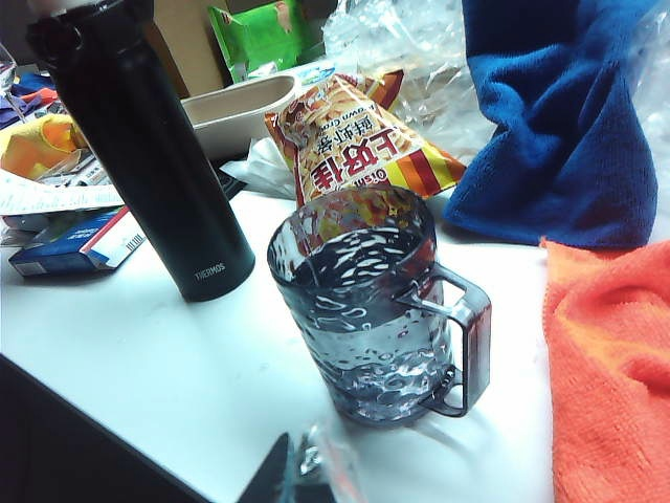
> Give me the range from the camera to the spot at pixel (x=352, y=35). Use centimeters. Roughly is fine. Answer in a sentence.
The range from the camera to the spot at pixel (x=352, y=35) is 57 cm.
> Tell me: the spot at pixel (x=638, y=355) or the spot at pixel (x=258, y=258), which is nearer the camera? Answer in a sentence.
Comparing how far the spot at pixel (x=638, y=355) and the spot at pixel (x=258, y=258) are from the camera, the nearer is the spot at pixel (x=638, y=355).
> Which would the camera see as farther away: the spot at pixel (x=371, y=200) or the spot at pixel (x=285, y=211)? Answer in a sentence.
Of the spot at pixel (x=371, y=200) and the spot at pixel (x=285, y=211), the more remote from the camera is the spot at pixel (x=285, y=211).
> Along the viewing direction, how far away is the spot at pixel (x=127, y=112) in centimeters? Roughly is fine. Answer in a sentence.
Looking through the camera, the spot at pixel (x=127, y=112) is about 28 cm away.
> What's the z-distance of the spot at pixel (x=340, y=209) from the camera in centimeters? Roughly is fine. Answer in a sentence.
The z-distance from the camera to the spot at pixel (x=340, y=209) is 24 cm.
